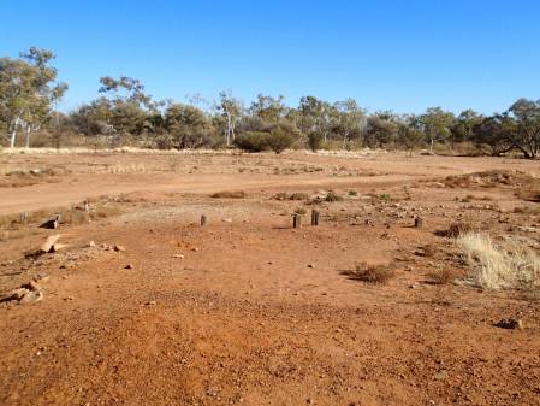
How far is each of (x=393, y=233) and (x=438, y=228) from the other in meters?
1.44

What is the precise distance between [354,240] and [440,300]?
368cm

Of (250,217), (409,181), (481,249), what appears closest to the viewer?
(481,249)

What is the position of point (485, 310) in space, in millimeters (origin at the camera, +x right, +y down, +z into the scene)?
(2769, 1377, 6415)

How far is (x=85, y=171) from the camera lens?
27.3m

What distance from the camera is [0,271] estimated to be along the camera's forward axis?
8590 mm

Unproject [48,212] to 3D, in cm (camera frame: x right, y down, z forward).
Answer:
(-646, 28, 1472)

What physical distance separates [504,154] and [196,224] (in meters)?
53.4

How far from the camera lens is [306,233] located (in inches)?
436

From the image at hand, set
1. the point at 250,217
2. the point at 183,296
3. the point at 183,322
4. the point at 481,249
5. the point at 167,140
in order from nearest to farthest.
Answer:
1. the point at 183,322
2. the point at 183,296
3. the point at 481,249
4. the point at 250,217
5. the point at 167,140

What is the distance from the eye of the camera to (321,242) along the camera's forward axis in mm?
10223

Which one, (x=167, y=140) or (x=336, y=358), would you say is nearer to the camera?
(x=336, y=358)

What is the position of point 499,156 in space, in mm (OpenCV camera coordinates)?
(25657, -5235, 55691)

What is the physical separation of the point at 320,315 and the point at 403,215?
8.05 m

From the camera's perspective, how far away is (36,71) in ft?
169

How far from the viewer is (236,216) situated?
13.5 meters

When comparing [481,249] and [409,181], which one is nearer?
[481,249]

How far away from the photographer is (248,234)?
10.8m

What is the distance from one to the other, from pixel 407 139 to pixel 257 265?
66084mm

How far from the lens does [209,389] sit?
448 cm

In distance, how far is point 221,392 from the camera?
4.44m

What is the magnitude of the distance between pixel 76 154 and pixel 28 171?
48.4 ft

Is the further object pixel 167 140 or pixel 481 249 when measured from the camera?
pixel 167 140
